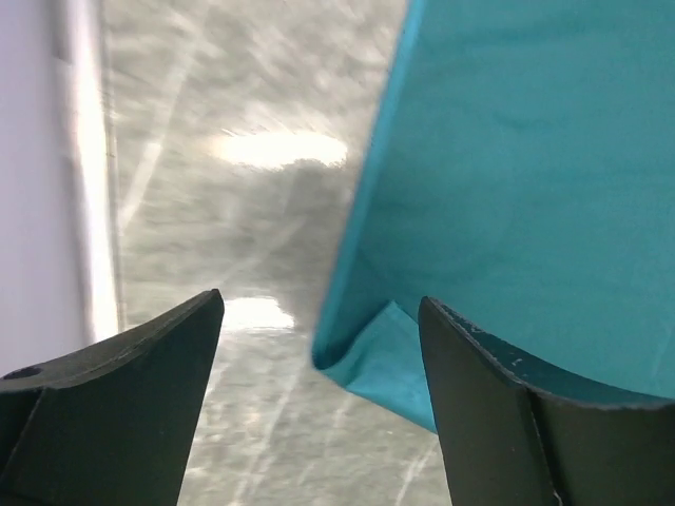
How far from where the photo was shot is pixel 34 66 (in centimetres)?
21.3

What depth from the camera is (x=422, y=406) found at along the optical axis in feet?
0.89

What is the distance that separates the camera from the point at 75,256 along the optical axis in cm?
23.3

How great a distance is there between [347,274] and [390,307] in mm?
34

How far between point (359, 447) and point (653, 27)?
0.31m

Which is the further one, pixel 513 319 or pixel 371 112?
pixel 513 319

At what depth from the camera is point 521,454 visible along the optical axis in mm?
67

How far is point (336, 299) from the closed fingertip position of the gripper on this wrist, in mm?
104

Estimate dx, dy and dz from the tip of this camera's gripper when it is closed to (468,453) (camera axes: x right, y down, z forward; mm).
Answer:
(36, 27, -56)

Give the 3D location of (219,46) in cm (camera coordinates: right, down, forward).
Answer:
(-6.2, -11.2, 22.0)

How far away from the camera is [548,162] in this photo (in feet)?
0.82

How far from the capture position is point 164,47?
0.22 metres

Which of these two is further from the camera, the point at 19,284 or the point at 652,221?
the point at 652,221

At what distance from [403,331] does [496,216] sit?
0.09m

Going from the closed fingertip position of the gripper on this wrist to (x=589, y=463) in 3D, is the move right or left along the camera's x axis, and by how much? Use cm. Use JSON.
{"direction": "right", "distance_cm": 3.9}

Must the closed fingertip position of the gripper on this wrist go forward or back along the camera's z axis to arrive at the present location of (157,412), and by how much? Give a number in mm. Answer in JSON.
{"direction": "back", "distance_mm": 51}

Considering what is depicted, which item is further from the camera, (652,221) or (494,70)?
(652,221)

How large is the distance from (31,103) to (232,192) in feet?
0.37

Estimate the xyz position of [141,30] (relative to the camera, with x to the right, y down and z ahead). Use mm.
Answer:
(-102, -119, 215)

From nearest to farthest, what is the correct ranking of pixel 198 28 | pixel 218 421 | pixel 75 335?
pixel 198 28 → pixel 75 335 → pixel 218 421

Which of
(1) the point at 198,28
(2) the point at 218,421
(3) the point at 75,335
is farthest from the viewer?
(2) the point at 218,421

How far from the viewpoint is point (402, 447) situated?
0.28 m

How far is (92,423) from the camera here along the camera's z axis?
0.236 ft

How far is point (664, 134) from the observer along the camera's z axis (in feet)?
0.83

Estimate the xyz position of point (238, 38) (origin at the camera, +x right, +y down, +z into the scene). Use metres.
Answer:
(-0.052, -0.117, 0.220)

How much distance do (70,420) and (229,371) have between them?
196mm

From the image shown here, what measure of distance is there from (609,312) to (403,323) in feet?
0.46
